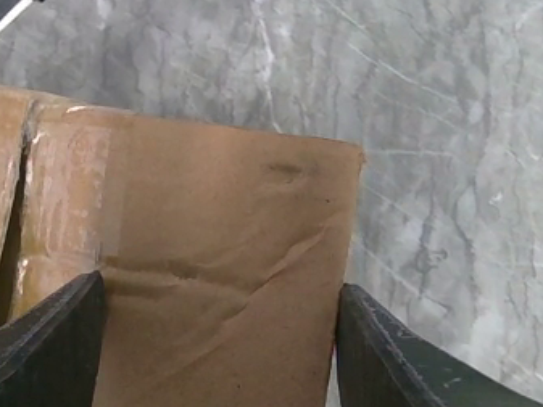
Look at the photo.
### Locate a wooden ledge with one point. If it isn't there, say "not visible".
not visible

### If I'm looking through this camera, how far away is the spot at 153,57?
262 mm.

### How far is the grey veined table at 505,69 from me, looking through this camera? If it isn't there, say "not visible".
266 mm.

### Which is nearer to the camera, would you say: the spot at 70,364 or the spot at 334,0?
The spot at 70,364.

